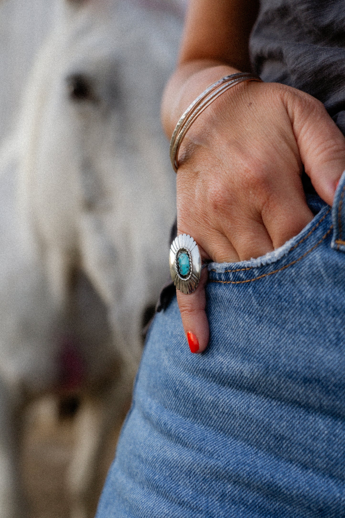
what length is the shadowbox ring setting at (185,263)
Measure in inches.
1.1in
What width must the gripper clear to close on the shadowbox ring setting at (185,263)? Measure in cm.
1.5cm
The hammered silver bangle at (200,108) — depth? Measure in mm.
353mm
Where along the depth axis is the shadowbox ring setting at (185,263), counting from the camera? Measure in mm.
345mm
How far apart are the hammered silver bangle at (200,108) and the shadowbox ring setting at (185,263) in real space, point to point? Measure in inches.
3.0in
